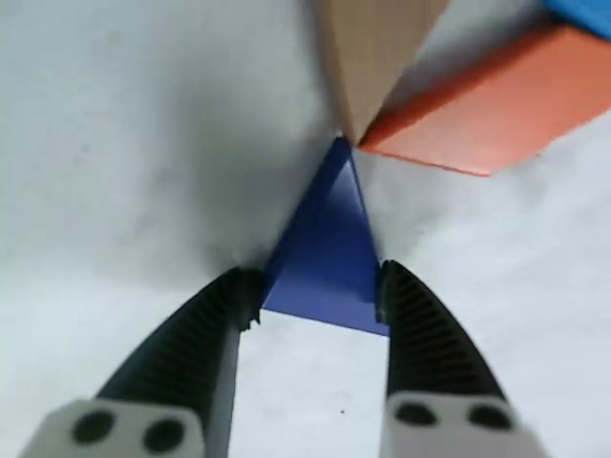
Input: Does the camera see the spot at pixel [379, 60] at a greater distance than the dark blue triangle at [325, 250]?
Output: no
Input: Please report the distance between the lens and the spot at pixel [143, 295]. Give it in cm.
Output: Somewhere near 12.0 centimeters.
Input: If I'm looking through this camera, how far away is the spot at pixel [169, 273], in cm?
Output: 11.8 centimeters or so.
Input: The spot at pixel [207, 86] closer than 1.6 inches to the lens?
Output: no
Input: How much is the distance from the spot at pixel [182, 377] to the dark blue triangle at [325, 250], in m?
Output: Just about 0.049 meters.
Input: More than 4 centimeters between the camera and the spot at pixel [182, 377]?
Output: yes
